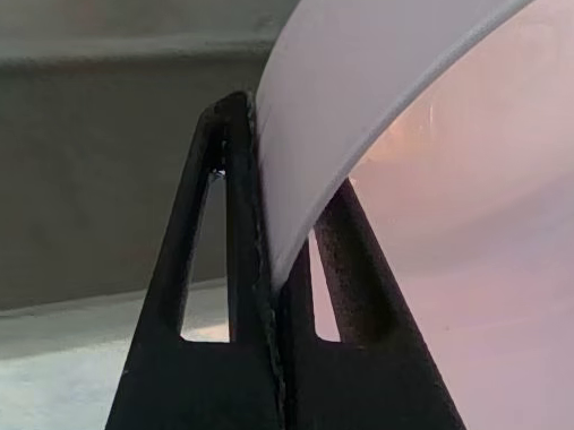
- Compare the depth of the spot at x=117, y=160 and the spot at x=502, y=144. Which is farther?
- the spot at x=117, y=160
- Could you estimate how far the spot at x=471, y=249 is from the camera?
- 7.2 in
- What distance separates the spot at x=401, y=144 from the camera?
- 6.6 in
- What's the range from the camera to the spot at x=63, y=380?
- 9.4 in
